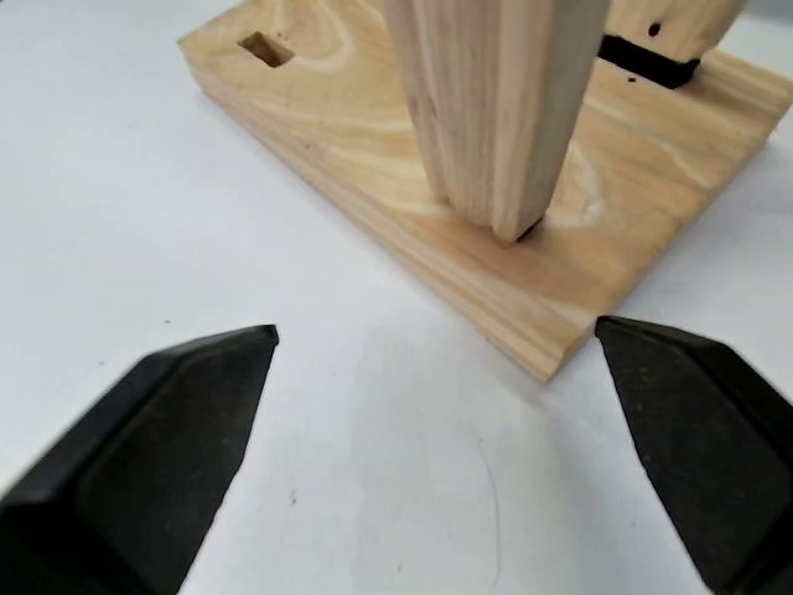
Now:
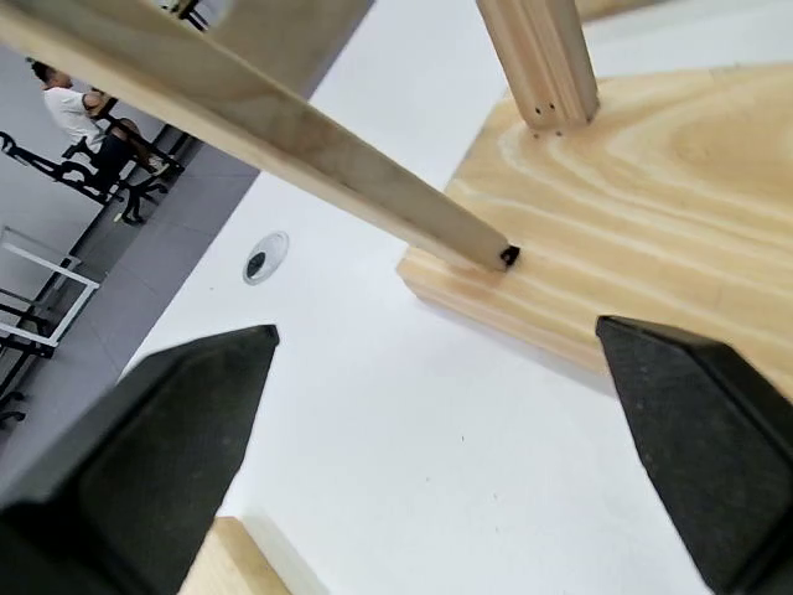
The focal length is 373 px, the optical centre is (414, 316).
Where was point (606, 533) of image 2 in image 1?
[305, 405]
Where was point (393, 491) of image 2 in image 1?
[84, 385]
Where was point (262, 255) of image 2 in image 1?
out of view
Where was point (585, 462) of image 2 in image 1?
[304, 344]
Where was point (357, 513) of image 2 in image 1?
[29, 413]
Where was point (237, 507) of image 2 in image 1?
out of view
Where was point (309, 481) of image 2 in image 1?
out of view
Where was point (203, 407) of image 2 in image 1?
on the gripper
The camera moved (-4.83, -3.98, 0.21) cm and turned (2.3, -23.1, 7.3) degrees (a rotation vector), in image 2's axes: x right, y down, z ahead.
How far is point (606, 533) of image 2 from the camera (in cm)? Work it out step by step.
In image 1: (305, 405)
Lens distortion: small
With the camera's turn undone = (305, 405) rotated by (-2.3, 23.1, -7.3) degrees = (471, 422)
Shift in x = 471 - 606 = -135 px
Pixels from centre = 471 - 414 = 57 px
Depth = (focal length * move right - pixels from centre * move ahead) / shift = (373 * (-4.83) - 57 * 0.21) / (-135) = (-1801.59 - 11.97) / (-135) = -1813.56 / (-135) = 13.4 cm
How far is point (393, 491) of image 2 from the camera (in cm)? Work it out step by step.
In image 1: (84, 385)
Lens distortion: small
With the camera's turn undone = (84, 385) rotated by (-2.3, 23.1, -7.3) degrees = (297, 409)
Shift in x = 297 - 393 = -96 px
Pixels from centre = 297 - 414 = -117 px
Depth = (focal length * move right - pixels from centre * move ahead) / shift = (373 * (-4.83) - (-117) * 0.21) / (-96) = (-1801.59 - (-24.57)) / (-96) = -1777.02 / (-96) = 18.5 cm
